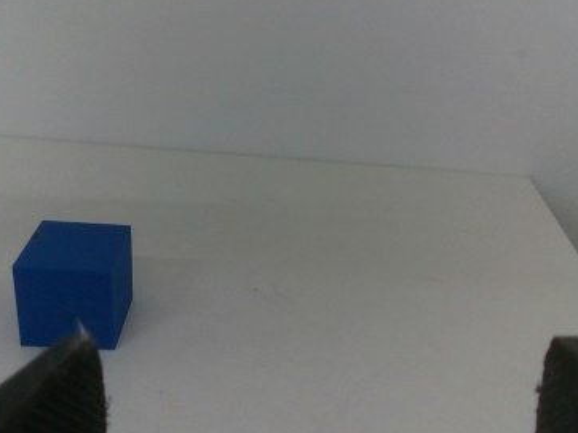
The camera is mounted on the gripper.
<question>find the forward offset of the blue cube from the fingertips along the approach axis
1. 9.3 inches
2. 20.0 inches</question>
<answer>1.</answer>
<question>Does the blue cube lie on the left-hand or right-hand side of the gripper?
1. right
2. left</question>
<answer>2.</answer>
